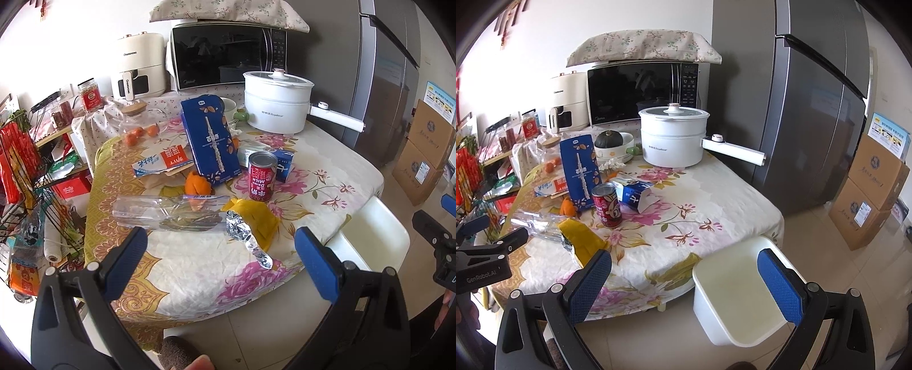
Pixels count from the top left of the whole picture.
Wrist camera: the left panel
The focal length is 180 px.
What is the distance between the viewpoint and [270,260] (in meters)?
0.220

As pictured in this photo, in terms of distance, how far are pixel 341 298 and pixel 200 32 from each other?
0.675 metres

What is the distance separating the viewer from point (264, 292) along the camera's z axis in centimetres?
31.8

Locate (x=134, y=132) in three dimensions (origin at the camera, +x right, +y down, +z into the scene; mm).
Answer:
(-298, -163, 541)

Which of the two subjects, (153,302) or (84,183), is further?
(84,183)

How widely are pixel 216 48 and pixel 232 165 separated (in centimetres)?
44.9

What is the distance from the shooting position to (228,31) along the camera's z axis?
45.0cm

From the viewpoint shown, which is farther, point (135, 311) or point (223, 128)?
point (223, 128)

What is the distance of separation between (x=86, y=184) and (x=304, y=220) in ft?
3.399

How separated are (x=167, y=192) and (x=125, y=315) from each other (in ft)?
0.847

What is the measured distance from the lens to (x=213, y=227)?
0.283 m

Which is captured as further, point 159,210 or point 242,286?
point 159,210

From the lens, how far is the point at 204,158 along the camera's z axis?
1.102 ft

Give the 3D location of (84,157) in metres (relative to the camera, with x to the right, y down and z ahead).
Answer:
(-0.623, -0.099, 0.624)

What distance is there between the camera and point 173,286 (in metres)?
0.216

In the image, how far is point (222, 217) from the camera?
0.272m

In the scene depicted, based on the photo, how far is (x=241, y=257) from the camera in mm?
250
